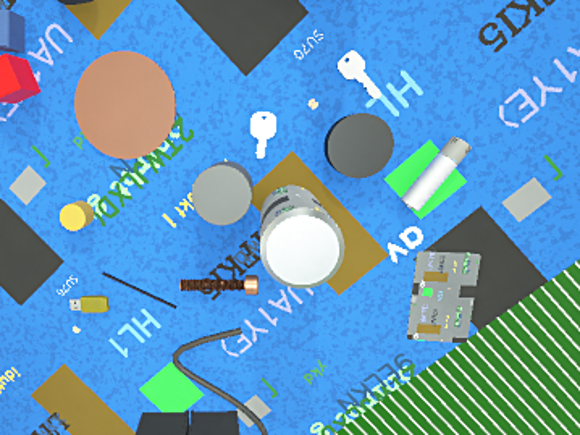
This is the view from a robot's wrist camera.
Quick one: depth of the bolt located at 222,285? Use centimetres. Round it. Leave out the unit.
42
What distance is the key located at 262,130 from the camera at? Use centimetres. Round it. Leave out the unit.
40
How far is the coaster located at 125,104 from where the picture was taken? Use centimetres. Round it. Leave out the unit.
39
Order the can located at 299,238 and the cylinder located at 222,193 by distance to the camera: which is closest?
can
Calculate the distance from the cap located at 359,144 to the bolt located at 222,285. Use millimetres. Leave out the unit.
172
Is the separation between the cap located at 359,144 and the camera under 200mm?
no
